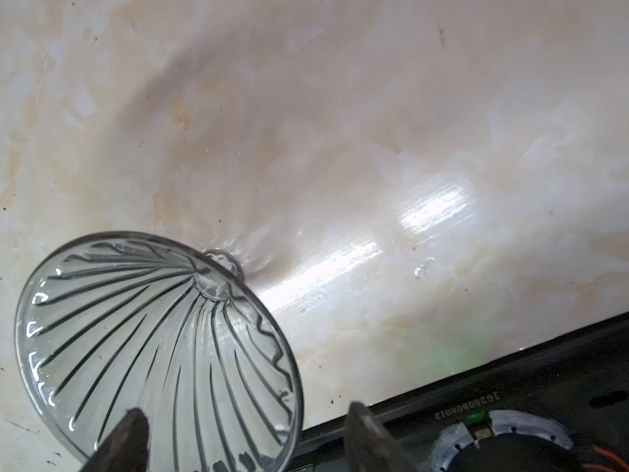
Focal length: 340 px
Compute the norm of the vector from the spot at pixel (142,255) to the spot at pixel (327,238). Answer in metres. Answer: Approx. 0.100 metres
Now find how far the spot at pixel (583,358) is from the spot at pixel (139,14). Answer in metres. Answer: Approx. 0.265 metres
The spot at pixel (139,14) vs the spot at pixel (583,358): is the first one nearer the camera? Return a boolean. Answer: True
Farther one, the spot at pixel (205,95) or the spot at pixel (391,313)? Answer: The spot at pixel (391,313)
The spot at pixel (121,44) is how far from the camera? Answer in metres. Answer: Approx. 0.152 metres
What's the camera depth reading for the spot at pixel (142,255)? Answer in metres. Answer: Approx. 0.103 metres
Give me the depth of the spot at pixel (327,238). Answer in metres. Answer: Approx. 0.182 metres
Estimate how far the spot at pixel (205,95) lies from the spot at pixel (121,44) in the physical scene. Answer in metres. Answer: Approx. 0.049 metres
